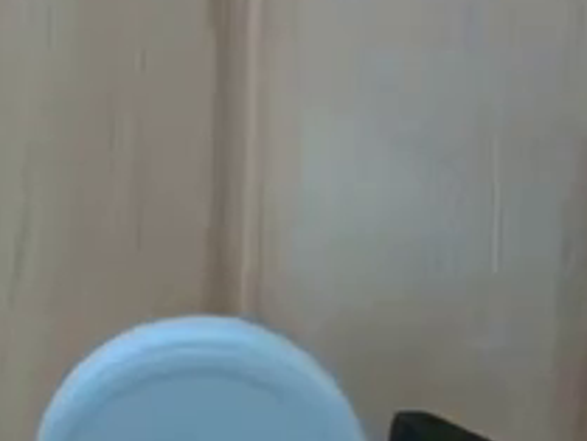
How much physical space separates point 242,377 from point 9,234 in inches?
3.15

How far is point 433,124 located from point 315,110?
0.067 ft

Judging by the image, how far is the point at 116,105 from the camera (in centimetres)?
16.4

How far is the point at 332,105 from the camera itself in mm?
169

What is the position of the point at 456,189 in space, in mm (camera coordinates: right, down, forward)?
(27, -5, 171)

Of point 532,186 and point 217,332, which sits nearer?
point 217,332

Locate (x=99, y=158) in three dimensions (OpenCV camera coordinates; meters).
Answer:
(-0.035, -0.011, 0.163)

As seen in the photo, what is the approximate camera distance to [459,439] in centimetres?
10.1

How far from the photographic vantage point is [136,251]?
0.162 m

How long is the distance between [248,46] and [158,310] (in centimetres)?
5.0

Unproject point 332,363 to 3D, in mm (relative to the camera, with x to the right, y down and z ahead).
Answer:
(6, 25, 165)

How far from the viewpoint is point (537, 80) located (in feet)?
0.571

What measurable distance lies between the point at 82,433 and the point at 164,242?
0.072 metres

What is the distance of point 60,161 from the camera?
0.162 metres

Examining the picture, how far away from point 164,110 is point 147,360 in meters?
0.079

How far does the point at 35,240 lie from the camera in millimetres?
160

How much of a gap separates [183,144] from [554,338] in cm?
7.2

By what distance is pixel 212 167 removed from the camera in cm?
16.6

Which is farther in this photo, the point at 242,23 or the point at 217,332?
the point at 242,23

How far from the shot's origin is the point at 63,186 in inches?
6.37
